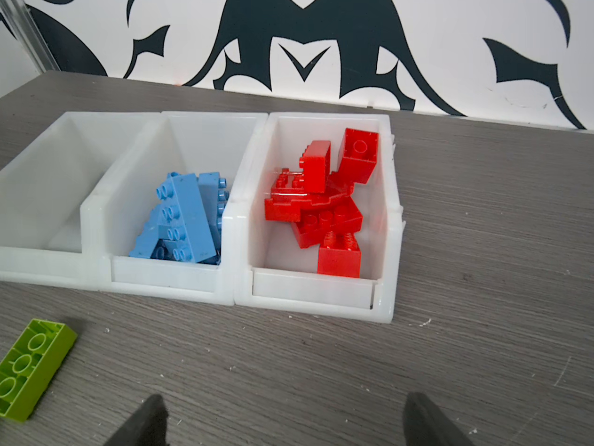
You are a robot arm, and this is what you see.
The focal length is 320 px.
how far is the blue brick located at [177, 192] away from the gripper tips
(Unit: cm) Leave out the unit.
20.7
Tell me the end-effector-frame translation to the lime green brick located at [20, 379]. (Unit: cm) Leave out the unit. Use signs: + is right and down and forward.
-19.9, 11.5, 10.4
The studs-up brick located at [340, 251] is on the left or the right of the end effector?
right
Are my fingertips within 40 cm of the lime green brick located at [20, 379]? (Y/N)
Y
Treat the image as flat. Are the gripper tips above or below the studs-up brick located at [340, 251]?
below
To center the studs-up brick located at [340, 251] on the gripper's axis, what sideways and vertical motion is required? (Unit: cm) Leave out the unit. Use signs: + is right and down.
4.1, 3.4
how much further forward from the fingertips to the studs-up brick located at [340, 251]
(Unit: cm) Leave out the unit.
14.0
